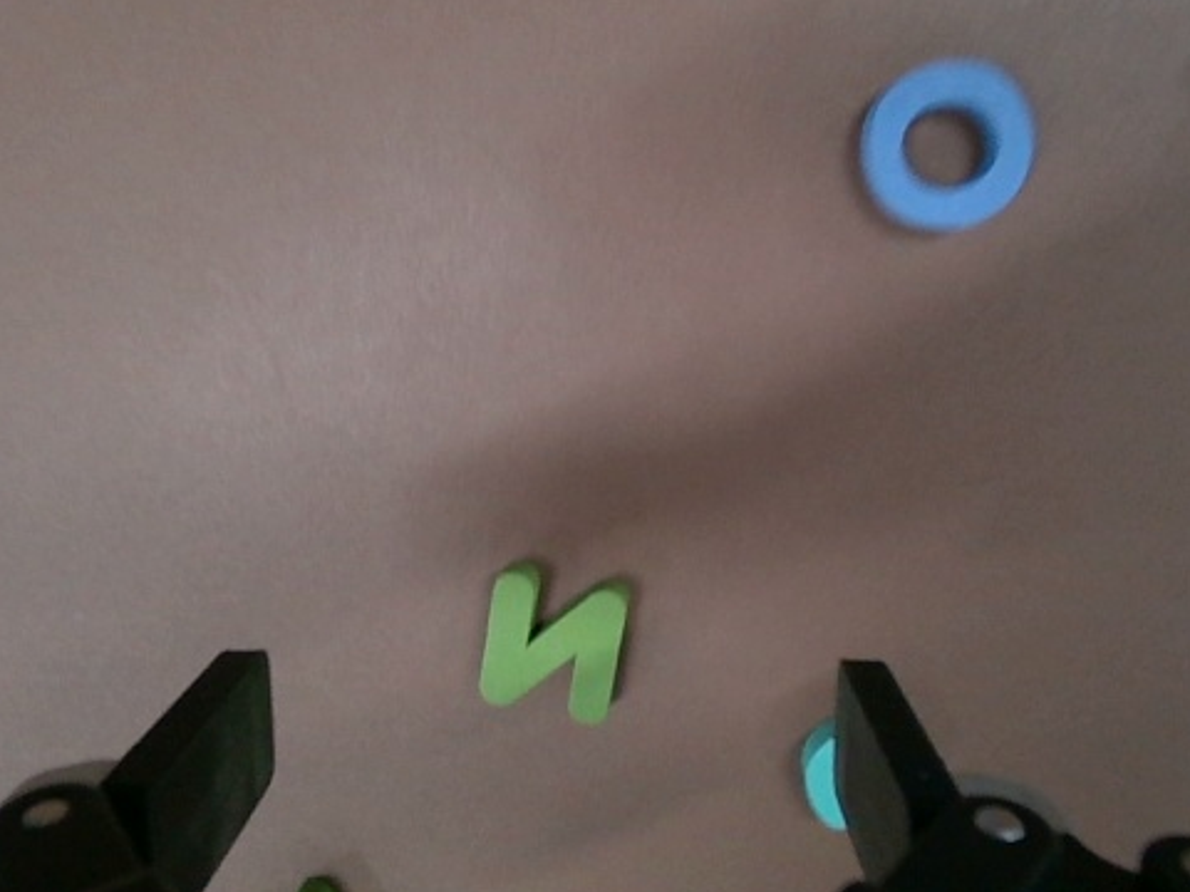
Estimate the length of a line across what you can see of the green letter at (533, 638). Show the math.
True size ≈ 3.0 cm
Endpoints: (488, 629), (619, 655)
Size in pixels = sqrt((619 - 488)^2 + (655 - 629)^2) = 134 px
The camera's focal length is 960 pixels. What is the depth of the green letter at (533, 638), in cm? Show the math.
Depth = focal length * true size / size in pixels = 960 * 3.0 / 134 = 21.5 cm
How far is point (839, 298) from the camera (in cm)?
20.4
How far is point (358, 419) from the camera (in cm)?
21.6
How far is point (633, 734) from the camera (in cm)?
22.2
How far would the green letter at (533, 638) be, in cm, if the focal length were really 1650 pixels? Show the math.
Depth = focal length * true size / size in pixels = 1650 * 3.0 / 134 = 36.9 cm
